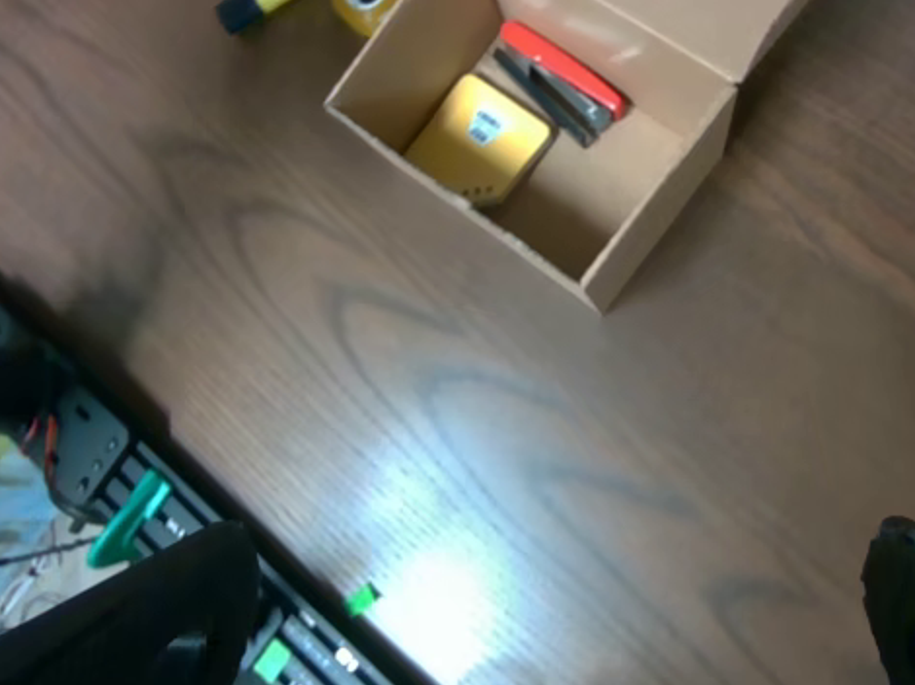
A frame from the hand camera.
How far ahead of your fingertips is the barcode label, counting only the way the gripper faces?
Along the gripper's pointing direction, the barcode label lies ahead of the fingertips by 15.1 in.
If I want the jaws centered on the barcode label vertically in the wrist view, how far up or down do I go?
In the wrist camera image, the vertical offset of the barcode label from the gripper's pointing line is 0.9 in up.
Tell me whether the barcode label is left or right of the end effector.
Relative to the gripper, the barcode label is on the left.
